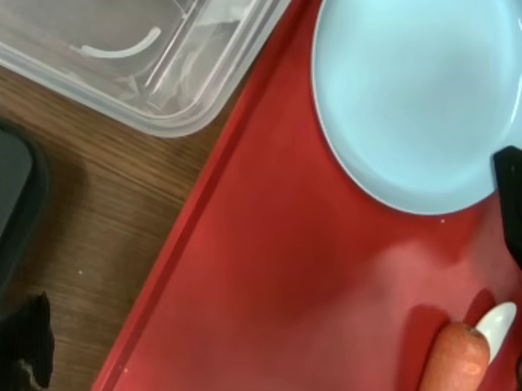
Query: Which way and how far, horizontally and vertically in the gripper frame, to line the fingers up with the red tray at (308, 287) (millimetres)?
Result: 10 mm to the right and 141 mm down
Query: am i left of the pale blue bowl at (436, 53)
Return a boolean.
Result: true
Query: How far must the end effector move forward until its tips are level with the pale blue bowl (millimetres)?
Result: 243 mm
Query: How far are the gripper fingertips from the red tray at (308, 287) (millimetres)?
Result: 218 mm
